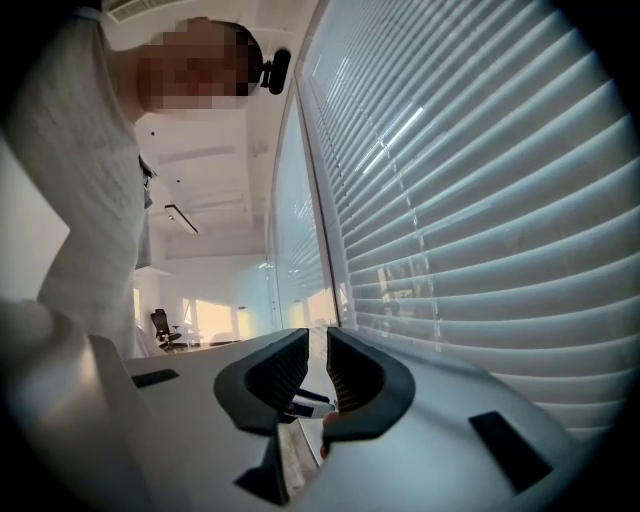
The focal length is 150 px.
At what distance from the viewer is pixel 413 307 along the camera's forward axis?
0.14 metres

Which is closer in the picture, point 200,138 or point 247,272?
point 200,138

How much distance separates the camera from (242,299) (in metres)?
4.00

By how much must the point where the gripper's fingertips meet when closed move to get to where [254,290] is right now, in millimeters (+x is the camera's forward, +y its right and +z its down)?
(4072, -1817, 1060)

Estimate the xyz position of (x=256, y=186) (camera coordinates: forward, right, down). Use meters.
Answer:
(2.944, -1.281, -1.407)

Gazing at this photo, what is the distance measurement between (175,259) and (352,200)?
5.48 meters

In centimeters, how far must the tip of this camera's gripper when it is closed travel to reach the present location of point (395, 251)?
12.0

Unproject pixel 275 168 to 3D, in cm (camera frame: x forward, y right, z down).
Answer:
(124.0, -37.3, -76.1)

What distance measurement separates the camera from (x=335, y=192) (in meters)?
0.28

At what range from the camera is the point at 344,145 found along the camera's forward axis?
0.23 m

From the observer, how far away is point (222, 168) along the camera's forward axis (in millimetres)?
2251

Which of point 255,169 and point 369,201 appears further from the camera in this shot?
point 255,169

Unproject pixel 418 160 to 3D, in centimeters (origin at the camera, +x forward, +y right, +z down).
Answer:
(11.6, 9.8, -8.9)

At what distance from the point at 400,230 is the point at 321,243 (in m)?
0.17

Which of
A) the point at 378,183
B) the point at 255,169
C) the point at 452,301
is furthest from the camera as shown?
the point at 255,169

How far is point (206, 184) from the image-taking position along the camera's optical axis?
8.178 ft

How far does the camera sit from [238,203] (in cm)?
338.7

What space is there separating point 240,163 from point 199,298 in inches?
147.87

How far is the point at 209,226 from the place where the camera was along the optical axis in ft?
13.10

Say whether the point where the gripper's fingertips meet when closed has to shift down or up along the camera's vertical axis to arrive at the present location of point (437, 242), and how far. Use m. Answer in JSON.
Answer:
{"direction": "up", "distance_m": 0.062}

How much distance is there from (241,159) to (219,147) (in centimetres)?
42.6

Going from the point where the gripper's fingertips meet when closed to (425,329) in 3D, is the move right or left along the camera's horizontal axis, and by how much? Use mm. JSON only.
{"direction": "right", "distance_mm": 115}

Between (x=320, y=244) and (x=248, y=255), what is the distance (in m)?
4.58

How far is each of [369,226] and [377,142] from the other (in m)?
0.11

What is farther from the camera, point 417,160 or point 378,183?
point 378,183

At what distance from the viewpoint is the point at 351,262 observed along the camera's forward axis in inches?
9.49

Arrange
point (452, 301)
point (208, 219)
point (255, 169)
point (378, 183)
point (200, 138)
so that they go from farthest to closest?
point (208, 219), point (255, 169), point (200, 138), point (378, 183), point (452, 301)
